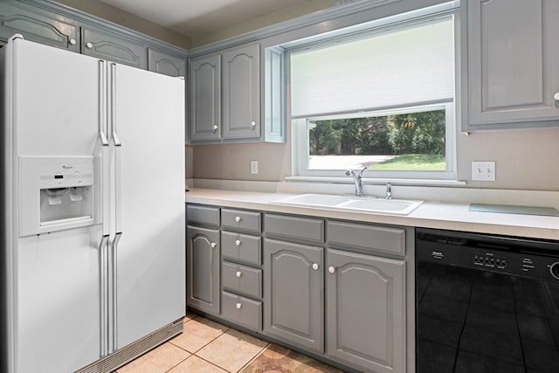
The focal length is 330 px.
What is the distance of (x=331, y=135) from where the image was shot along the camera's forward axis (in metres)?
2.61

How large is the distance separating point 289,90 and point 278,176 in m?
0.71

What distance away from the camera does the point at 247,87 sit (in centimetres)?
258

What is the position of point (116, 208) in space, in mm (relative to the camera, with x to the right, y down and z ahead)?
(-886, 119, 1803)

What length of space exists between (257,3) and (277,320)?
7.66 ft

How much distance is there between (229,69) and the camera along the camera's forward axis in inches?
106

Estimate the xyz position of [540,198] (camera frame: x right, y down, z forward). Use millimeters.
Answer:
(1392, 65, 1769)

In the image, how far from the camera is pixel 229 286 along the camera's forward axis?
2.23 meters

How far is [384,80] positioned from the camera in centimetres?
229

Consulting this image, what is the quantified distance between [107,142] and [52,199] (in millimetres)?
377

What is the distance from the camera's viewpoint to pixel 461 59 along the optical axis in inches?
67.5

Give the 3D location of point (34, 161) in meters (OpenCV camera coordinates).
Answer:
(-1.10, -0.11, 1.49)

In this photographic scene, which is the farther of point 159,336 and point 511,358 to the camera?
point 159,336

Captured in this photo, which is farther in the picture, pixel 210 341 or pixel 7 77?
pixel 210 341

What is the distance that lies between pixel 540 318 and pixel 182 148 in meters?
2.01

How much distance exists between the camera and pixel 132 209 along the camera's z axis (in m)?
1.89

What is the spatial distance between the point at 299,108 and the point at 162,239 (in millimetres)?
1443

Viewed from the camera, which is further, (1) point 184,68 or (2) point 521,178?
(1) point 184,68

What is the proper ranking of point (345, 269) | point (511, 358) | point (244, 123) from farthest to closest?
1. point (244, 123)
2. point (345, 269)
3. point (511, 358)

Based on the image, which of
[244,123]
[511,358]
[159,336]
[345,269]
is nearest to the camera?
[511,358]

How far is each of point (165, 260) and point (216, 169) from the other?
50.3 inches

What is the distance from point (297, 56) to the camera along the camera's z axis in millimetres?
2654

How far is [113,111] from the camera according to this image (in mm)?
1775
